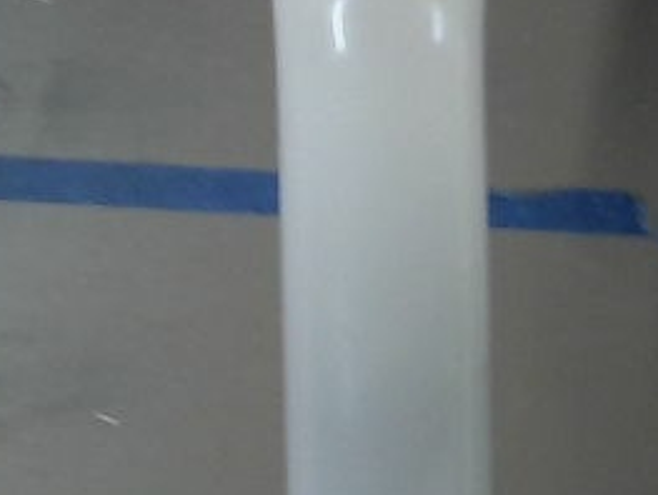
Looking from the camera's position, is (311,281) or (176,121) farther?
(176,121)

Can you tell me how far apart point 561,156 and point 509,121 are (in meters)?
0.013

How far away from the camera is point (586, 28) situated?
0.226 meters

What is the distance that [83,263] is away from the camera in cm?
24.6

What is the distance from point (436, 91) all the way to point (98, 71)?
119mm

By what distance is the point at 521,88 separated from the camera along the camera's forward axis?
231 millimetres

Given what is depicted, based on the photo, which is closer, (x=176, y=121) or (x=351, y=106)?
(x=351, y=106)

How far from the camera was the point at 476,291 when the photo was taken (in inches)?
5.17

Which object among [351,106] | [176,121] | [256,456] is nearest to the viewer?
[351,106]

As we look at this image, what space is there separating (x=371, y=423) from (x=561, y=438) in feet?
0.474

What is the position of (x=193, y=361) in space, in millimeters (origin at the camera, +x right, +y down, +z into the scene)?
(-30, 25, 256)

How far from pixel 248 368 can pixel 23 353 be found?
0.050 meters

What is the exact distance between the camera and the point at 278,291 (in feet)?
0.817

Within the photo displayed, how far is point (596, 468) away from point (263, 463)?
0.075m

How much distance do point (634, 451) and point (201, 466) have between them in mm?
98

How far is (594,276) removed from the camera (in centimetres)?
24.8

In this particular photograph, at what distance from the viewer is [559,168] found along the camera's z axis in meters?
0.238

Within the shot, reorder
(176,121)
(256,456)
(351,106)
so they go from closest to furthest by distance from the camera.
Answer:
(351,106) → (176,121) → (256,456)

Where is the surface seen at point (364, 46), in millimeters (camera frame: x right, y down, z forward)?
(4, -22, 126)

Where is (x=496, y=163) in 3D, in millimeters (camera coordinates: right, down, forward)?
(34, -17, 237)

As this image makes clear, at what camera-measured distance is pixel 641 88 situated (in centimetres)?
23.1

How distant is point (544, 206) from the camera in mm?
241
